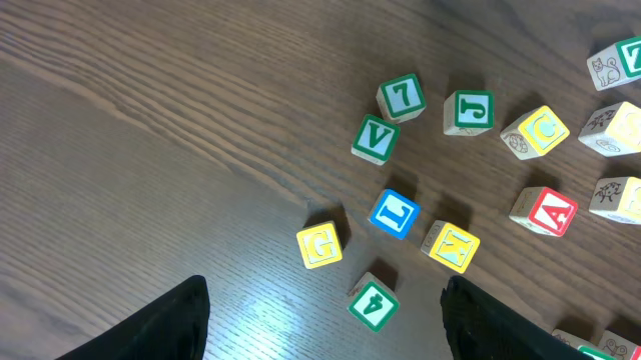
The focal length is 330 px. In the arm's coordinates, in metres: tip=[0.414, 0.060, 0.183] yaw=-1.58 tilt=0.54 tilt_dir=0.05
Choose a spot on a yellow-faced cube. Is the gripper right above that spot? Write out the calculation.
Yellow-faced cube: pixel (318, 244)
Going straight down, the gripper lands at: (328, 241)
Gap right in the image: about -0.008 m
Gap up in the image: about -0.003 m
Image right, in the arm's axes = (cos(yaw), sin(yaw)) = (cos(-1.58), sin(-1.58)) = (-0.009, -1.000)
Image up, in the arm's axes = (-sin(yaw), cos(yaw)) = (1.000, -0.009)
Move = gap right * image right + gap up * image up = -0.008 * (-0.009, -1.000) + (-0.003) * (1.000, -0.009) = (-0.003, 0.008) m
New position = tip + move = (0.414, 0.060) + (-0.003, 0.008) = (0.411, 0.068) m
Distance to move = sqrt((-0.003)^2 + 0.008^2) = 0.009 m
Lined up (within 0.02 m)? 0.009 < 0.02, so yes
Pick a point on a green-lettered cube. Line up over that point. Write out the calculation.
Green-lettered cube: pixel (375, 141)
Going straight down, the gripper lands at: (328, 241)
Gap right in the image: about 0.036 m
Gap up in the image: about 0.078 m
Image right, in the arm's axes = (cos(yaw), sin(yaw)) = (cos(-1.58), sin(-1.58)) = (-0.009, -1.000)
Image up, in the arm's axes = (-sin(yaw), cos(yaw)) = (1.000, -0.009)
Move = gap right * image right + gap up * image up = 0.036 * (-0.009, -1.000) + 0.078 * (1.000, -0.009) = (0.078, -0.037) m
New position = tip + move = (0.414, 0.060) + (0.078, -0.037) = (0.492, 0.023) m
Distance to move = sqrt(0.078^2 + (-0.037)^2) = 0.086 m
Lined up before moving (within 0.02 m)? 0.086 >= 0.02, so no
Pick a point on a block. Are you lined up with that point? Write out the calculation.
Block: pixel (537, 131)
Going straight down, the gripper lands at: (328, 241)
Gap right in the image: about 0.161 m
Gap up in the image: about 0.086 m
Image right, in the arm's axes = (cos(yaw), sin(yaw)) = (cos(-1.58), sin(-1.58)) = (-0.009, -1.000)
Image up, in the arm's axes = (-sin(yaw), cos(yaw)) = (1.000, -0.009)
Move = gap right * image right + gap up * image up = 0.161 * (-0.009, -1.000) + 0.086 * (1.000, -0.009) = (0.085, -0.162) m
New position = tip + move = (0.414, 0.060) + (0.085, -0.162) = (0.499, -0.102) m
Distance to move = sqrt(0.085^2 + (-0.162)^2) = 0.183 m
Lined up (within 0.02 m)? 0.183 >= 0.02, so no
